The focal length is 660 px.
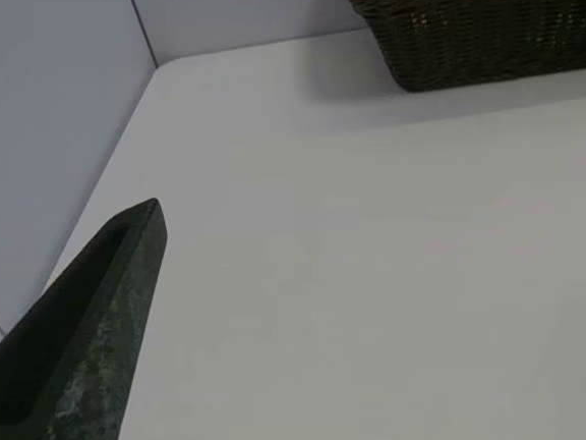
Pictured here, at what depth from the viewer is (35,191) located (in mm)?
470

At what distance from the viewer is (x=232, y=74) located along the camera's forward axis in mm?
668

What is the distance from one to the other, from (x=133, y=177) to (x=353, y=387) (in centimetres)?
29.3

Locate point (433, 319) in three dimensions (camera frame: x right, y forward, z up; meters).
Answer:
(0.078, 0.352, -0.054)

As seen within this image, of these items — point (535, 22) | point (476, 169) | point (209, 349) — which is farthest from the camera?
point (535, 22)

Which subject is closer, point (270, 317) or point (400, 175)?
point (270, 317)

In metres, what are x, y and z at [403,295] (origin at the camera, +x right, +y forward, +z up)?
(0.064, 0.372, -0.044)

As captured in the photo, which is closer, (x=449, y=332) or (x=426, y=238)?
(x=449, y=332)

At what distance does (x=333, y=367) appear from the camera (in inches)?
13.53

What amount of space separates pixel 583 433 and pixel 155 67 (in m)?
0.586

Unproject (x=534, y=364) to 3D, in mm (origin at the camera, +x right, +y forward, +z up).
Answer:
(120, 313, -71)

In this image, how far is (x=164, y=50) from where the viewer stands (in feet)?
2.386

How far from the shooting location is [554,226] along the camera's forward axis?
38.6 centimetres

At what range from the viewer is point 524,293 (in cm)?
35.1

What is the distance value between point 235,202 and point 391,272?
14.6 centimetres

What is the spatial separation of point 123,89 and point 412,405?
0.449 m

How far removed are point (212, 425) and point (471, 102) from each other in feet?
1.092

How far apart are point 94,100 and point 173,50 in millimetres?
173

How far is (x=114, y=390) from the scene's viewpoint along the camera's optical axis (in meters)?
0.097

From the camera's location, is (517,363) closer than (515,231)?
Yes

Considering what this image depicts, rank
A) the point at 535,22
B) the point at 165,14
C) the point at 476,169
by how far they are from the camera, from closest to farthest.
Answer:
1. the point at 476,169
2. the point at 535,22
3. the point at 165,14

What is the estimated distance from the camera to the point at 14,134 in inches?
18.13

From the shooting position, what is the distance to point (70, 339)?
3.51 inches
